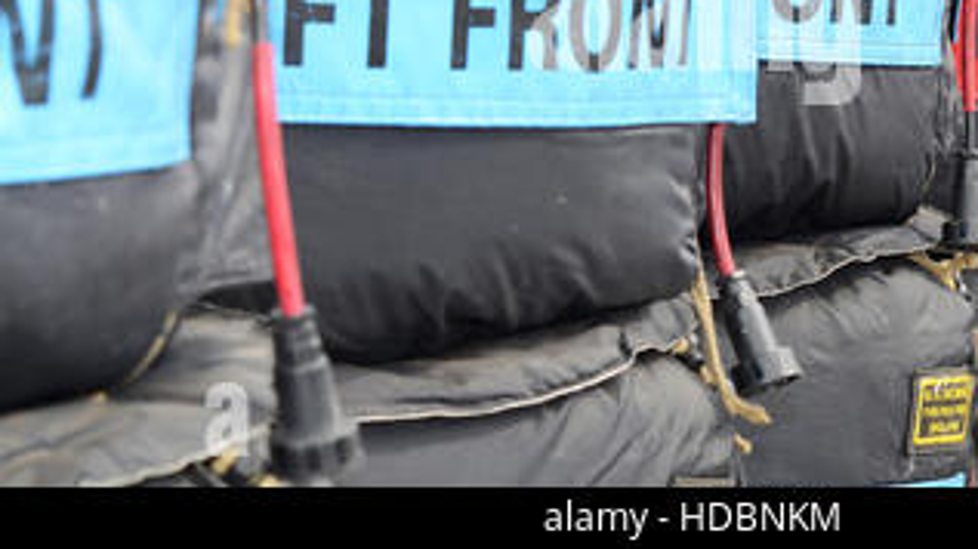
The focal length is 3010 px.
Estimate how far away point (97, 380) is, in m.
1.310
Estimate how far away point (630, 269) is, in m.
1.548
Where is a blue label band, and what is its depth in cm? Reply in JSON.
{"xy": [510, 20], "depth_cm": 148.5}
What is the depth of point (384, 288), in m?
1.461
